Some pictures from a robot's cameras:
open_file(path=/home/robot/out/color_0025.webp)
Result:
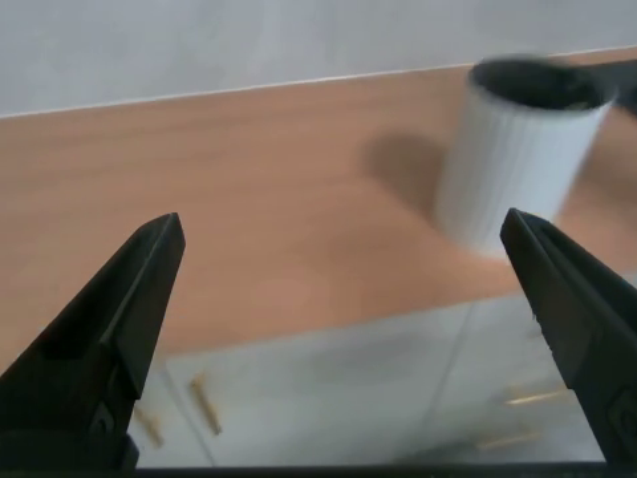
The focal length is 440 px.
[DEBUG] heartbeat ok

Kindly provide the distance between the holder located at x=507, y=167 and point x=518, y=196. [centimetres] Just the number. 4
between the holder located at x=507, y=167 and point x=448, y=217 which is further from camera point x=448, y=217
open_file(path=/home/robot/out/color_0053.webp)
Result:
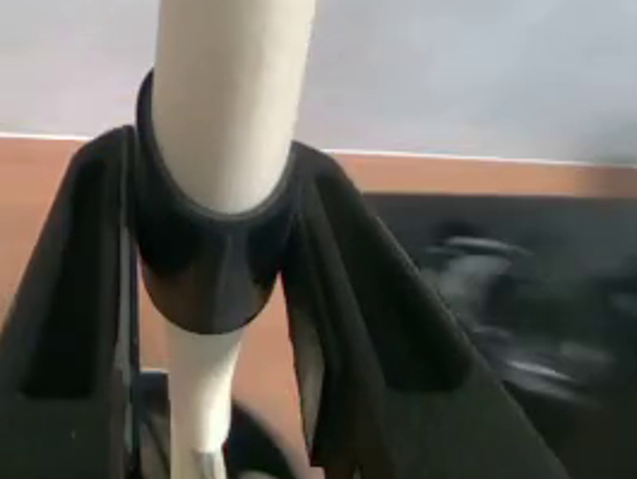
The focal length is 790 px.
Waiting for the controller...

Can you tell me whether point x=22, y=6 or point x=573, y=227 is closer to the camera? point x=22, y=6
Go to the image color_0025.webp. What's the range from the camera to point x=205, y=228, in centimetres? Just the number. 59
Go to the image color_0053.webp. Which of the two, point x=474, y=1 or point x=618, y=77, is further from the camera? point x=618, y=77
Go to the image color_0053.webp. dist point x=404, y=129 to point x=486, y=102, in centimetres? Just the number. 11
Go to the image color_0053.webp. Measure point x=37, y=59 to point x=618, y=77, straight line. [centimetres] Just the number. 81
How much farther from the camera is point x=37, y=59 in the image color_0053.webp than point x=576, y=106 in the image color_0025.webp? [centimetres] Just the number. 23
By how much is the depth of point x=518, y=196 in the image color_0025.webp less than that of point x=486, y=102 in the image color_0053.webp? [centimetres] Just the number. 59
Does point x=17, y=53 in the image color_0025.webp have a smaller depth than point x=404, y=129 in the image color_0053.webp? Yes.
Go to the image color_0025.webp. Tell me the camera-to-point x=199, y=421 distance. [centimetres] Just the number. 63
